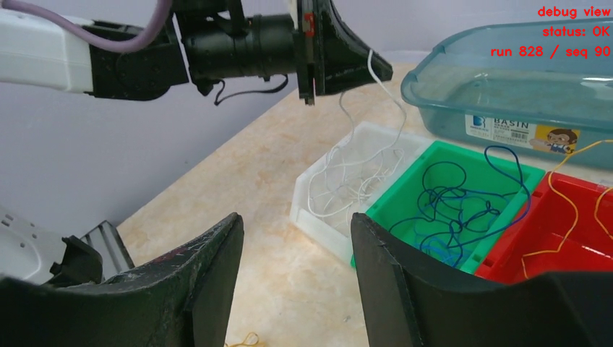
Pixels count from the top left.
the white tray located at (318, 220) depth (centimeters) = 41
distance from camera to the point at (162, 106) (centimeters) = 68
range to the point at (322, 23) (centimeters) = 27
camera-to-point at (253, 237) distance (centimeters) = 49
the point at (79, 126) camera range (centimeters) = 60
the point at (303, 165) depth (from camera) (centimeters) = 58
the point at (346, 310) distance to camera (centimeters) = 35
